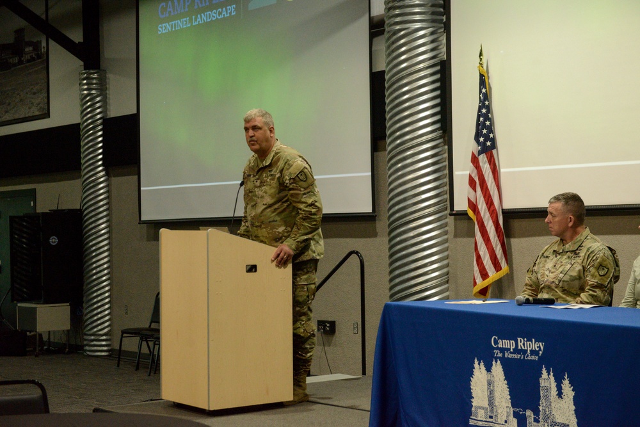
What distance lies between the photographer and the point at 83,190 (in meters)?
8.50

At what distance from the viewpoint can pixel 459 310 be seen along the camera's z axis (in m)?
3.13

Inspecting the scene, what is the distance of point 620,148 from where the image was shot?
457cm

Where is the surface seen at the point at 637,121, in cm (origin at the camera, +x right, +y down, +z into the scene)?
(187, -54, 451)

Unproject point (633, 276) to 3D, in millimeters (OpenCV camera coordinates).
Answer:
(1535, 307, 3760)

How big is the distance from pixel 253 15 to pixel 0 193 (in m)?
5.14

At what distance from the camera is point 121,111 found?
8445mm

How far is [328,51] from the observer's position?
20.3 feet

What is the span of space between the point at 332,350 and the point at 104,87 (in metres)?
4.15

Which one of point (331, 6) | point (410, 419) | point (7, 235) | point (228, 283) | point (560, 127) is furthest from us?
point (7, 235)

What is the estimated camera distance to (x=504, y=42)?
201 inches

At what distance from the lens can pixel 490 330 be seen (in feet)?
9.81

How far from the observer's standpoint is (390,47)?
5324 millimetres

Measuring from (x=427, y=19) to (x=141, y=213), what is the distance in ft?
13.0

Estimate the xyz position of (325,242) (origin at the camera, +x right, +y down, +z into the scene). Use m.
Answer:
(0.05, 0.25, 6.48)

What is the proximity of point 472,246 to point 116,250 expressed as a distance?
14.7 ft

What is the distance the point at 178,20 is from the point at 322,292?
313 cm

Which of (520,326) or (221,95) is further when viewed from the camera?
(221,95)

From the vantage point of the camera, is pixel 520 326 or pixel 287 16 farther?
pixel 287 16

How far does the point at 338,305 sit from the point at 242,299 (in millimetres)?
2322

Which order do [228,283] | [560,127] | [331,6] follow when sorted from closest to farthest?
[228,283]
[560,127]
[331,6]

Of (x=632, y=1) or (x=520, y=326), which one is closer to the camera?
(x=520, y=326)

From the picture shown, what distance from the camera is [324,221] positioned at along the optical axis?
21.1 feet
